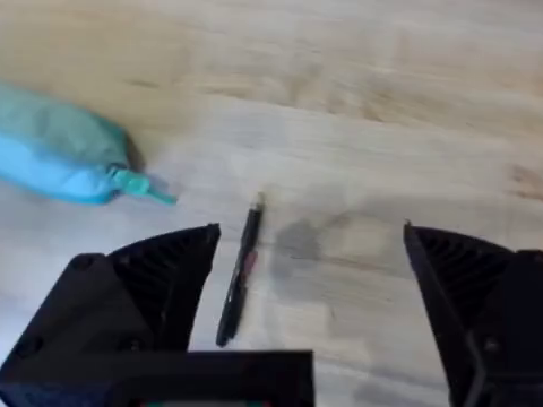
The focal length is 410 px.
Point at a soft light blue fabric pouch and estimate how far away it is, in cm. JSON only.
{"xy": [20, 133], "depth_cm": 31.7}
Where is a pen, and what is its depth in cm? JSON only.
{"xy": [231, 315], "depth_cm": 38.0}
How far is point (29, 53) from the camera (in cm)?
41.6
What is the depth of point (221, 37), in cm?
40.4
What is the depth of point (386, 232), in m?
0.380
